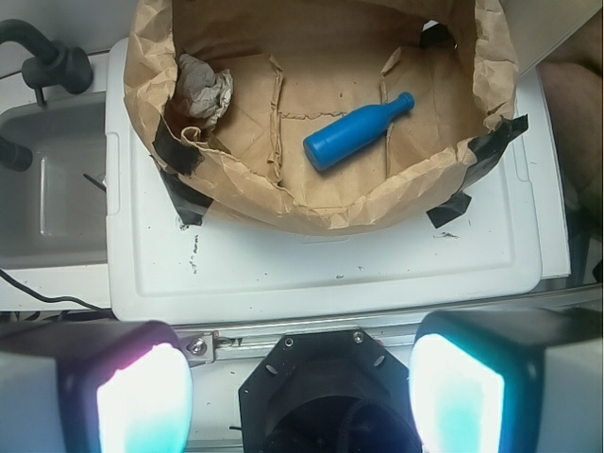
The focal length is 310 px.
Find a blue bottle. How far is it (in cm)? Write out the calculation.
Location: (357, 133)
Opposite edges: (307, 158), (414, 98)
Apparent size = √((414 − 307)² + (158 − 98)²) = 123 px
Real size ≈ 11.4 cm
Depth = focal length × real size ÷ apparent size = 310 × 11.4 ÷ 123 = 28.7 cm
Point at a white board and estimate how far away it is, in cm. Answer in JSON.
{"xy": [310, 264], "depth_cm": 29.0}
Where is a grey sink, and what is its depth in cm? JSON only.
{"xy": [53, 184], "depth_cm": 31.1}
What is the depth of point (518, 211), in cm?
28.9
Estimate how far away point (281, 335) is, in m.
0.285
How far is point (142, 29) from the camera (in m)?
0.190
